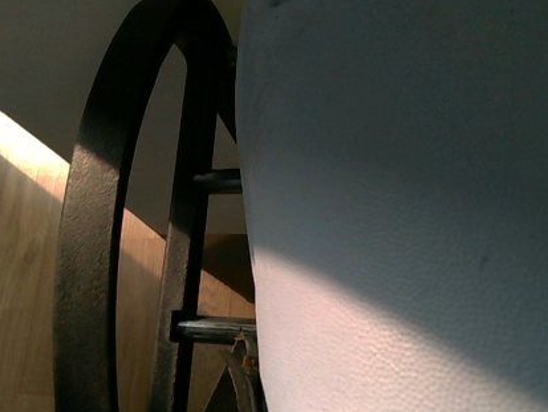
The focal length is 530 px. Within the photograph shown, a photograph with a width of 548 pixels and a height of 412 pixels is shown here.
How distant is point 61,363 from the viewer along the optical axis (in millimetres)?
100

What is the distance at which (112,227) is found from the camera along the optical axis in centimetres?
10.4

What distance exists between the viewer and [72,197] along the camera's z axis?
108mm

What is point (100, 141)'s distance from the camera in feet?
0.373

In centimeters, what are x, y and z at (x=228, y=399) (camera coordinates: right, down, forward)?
(-0.6, 2.7, 7.2)

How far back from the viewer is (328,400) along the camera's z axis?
6.6 cm

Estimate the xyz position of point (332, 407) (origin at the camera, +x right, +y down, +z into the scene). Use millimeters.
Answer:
(7, 25, 66)

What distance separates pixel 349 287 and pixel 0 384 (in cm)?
79.3

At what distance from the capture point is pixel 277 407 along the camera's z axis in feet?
0.240

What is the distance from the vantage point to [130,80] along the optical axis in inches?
4.86

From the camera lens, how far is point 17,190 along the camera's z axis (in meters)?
0.841

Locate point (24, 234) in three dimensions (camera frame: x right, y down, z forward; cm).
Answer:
(-39.3, 4.4, 80.1)

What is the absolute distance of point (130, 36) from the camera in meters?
0.136
